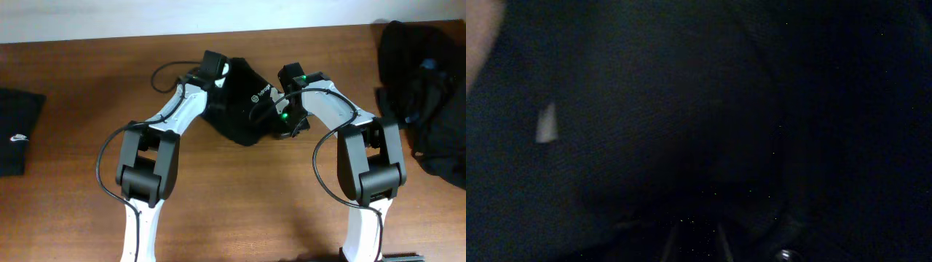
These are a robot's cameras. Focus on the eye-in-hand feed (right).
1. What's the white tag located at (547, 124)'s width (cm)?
approx. 1.0cm
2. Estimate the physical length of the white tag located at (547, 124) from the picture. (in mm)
approx. 18mm
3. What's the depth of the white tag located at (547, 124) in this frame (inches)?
approx. 4.5in
